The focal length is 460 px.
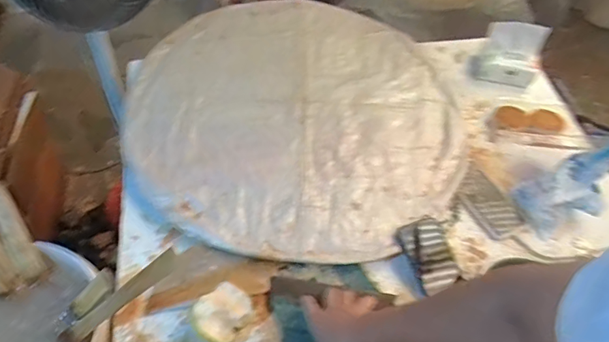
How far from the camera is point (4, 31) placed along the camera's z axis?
2004mm

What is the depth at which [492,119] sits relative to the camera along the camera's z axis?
995mm

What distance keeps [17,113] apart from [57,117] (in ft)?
1.931

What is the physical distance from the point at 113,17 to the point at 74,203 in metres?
0.977

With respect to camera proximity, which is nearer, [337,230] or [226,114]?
[337,230]

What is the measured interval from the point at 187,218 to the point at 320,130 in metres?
0.315

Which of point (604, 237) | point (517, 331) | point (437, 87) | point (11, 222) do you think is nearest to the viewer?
point (517, 331)

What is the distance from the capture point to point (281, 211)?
31.52 inches

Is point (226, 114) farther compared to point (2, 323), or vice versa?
point (226, 114)

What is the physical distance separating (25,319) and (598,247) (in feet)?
3.225

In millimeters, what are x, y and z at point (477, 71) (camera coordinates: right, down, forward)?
(395, -228, 1093)

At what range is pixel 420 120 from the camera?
3.155ft

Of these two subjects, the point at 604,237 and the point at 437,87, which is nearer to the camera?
the point at 604,237

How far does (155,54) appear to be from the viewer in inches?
40.98

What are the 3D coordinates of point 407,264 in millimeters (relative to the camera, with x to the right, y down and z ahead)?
(173, 157, 789)

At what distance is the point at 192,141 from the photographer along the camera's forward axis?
85.9 centimetres

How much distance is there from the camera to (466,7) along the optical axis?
1.835 metres

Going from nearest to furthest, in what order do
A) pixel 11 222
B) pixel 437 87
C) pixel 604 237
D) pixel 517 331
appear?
pixel 517 331 → pixel 11 222 → pixel 604 237 → pixel 437 87

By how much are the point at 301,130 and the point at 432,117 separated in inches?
10.73

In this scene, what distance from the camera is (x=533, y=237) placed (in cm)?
85.2

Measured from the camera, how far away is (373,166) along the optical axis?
860mm

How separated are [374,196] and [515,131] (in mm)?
354

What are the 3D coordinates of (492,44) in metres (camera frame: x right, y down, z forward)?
(0.418, -0.282, 1.070)
